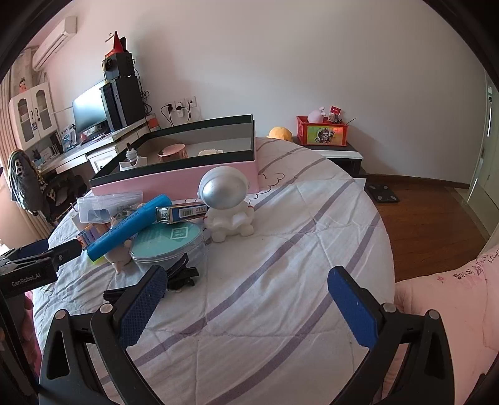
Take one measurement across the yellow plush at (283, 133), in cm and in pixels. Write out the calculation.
Real size: about 13.9 cm
Edge pixels: (269, 131), (292, 135)
Apparent size = sqrt((292 - 269)^2 + (135 - 131)^2) = 23 px
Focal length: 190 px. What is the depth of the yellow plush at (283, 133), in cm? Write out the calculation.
Depth = focal length * real size / apparent size = 190 * 13.9 / 23 = 114.8 cm
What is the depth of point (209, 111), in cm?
126.2
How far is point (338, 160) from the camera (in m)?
1.049
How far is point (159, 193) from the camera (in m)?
0.255
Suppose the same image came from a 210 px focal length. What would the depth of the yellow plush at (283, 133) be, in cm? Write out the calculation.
Depth = focal length * real size / apparent size = 210 * 13.9 / 23 = 126.9 cm
